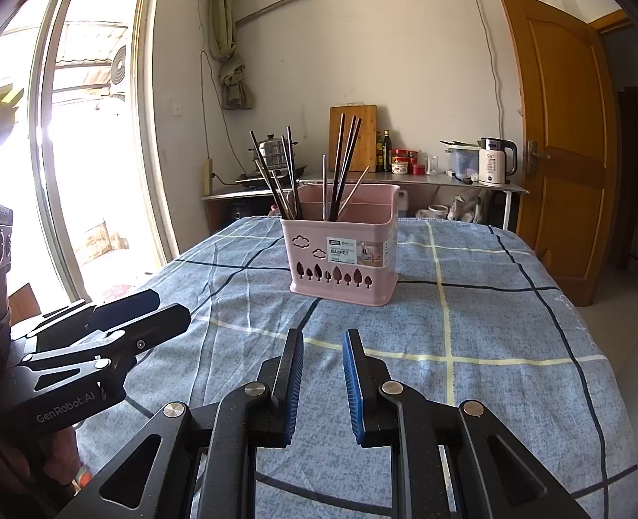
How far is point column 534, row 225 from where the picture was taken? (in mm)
Approx. 1097 millimeters.

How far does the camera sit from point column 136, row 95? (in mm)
Approx. 984 millimeters.

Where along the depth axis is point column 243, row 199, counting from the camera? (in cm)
Approx. 158.9 centimeters.

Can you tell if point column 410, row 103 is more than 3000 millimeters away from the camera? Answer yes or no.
No.

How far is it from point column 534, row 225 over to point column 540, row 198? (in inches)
Approx. 6.2 inches.

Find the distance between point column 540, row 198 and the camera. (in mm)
Approx. 1027 millimeters.

